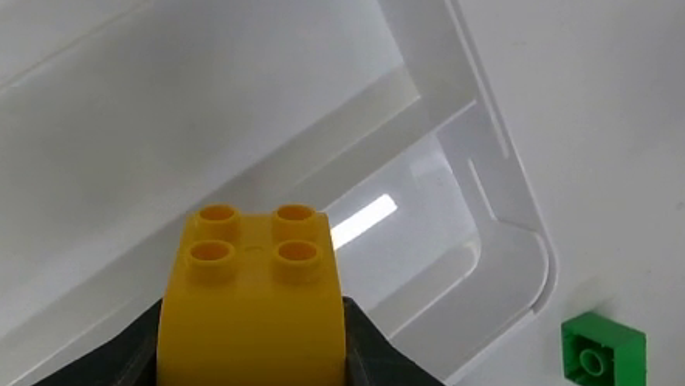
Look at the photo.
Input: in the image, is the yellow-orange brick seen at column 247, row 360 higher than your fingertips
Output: No
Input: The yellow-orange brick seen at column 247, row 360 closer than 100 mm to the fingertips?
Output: Yes
